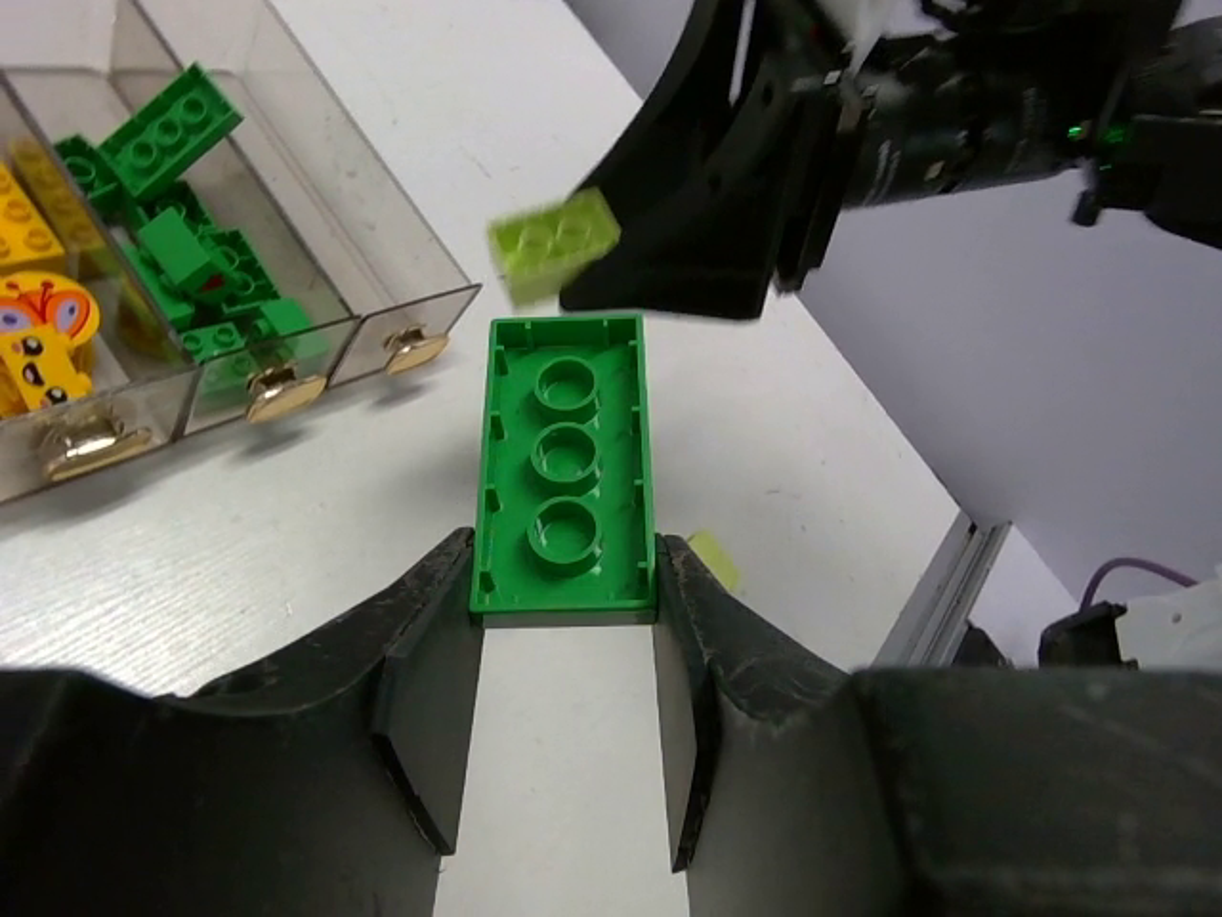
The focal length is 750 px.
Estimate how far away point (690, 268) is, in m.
0.288
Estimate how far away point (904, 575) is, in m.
0.627
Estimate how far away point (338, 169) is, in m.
0.442
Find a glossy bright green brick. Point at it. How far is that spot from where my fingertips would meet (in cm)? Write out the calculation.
Where the fingertips would meet: pixel (569, 550), depth ≈ 14.9 cm
Glossy bright green brick: pixel (564, 459), depth ≈ 14.5 cm
Ahead = object depth - fingertip depth = 14.5 - 14.9 = -0.4 cm
Right of the fingertips ≈ -0.1 cm
Down from the fingertips ≈ -1.8 cm
Straight-line distance = √(ahead² + right² + down²) = √((-0.4)² + (-0.1)² + (-1.8)²) = 1.8 cm
